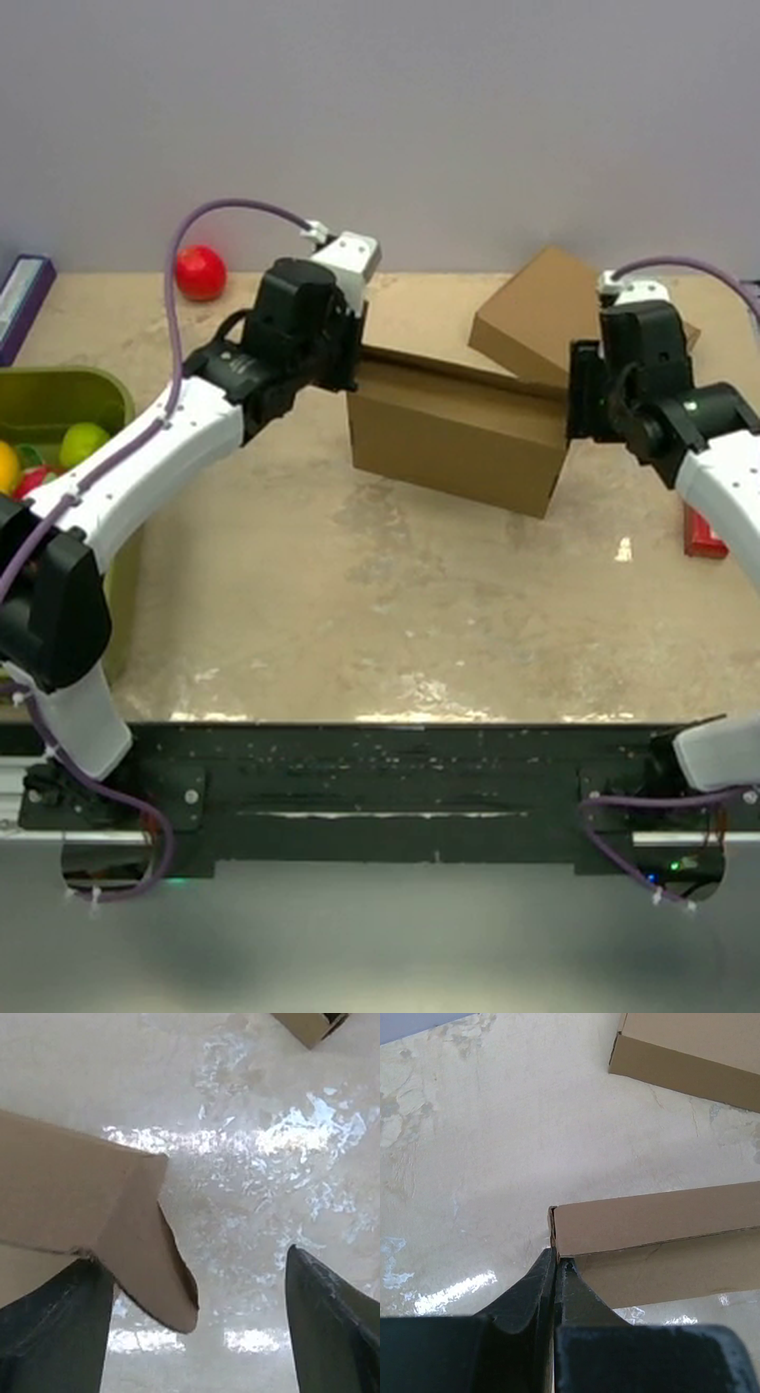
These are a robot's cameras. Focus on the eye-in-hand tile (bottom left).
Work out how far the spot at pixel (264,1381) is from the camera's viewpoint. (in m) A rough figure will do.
0.36 m

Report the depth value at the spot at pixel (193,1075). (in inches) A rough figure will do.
14 in

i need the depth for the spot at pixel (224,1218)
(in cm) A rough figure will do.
35 cm

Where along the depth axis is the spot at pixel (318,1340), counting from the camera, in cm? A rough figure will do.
10 cm

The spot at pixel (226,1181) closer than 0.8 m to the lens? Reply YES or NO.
YES

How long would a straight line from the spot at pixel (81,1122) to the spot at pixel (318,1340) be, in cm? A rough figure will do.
27 cm

